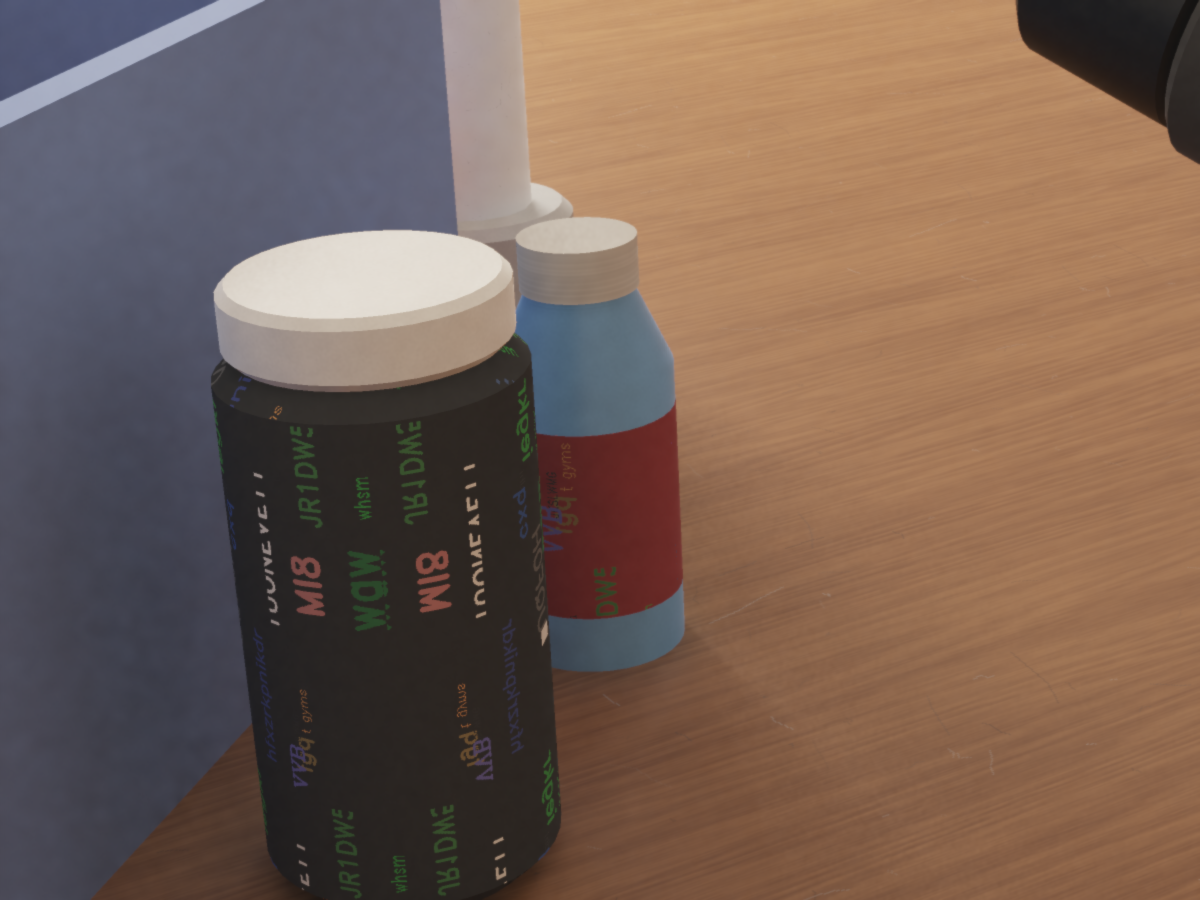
Prompt: Now determine: the bottle at (602, 446) or the jar at (389, 563), which is farther from the camera?
Response: The bottle.

Prompt: Report the depth value at the spot at pixel (146, 267).
Response: About 0.511 metres.

Prompt: distance camera the spot at pixel (981, 699)
Response: About 0.571 metres.

Prompt: Is the distance from the camera to the spot at pixel (338, 682) greater than the distance to the spot at pixel (215, 266)? Write 1 for yes and 0 for no.
Response: 0

